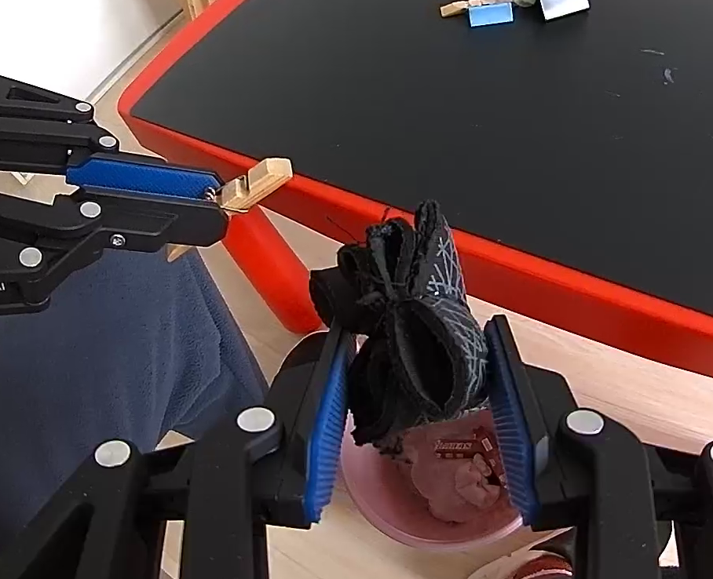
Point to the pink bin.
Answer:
(436, 529)

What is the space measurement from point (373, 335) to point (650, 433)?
61.2cm

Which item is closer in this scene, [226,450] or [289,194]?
[226,450]

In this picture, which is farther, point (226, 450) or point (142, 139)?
point (142, 139)

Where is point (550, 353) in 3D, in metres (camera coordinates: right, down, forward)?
(0.268, 0.096, 0.637)

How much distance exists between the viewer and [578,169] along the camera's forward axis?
221 mm

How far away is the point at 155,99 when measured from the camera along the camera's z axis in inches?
14.12

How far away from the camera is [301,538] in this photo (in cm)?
61.5

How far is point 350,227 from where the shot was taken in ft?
0.87

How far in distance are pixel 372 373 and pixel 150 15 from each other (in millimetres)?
1680

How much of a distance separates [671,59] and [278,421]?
314 millimetres

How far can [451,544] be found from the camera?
383 mm

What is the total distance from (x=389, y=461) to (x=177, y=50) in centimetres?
51.6

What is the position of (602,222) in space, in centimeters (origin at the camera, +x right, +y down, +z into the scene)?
(11.5, -2.9, 20.5)

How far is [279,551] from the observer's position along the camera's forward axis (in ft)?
2.01

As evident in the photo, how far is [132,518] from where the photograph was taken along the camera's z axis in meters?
0.06

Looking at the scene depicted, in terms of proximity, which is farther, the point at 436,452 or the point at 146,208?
the point at 436,452

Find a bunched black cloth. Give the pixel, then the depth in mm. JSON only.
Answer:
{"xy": [417, 324], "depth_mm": 102}

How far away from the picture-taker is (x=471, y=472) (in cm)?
57.2
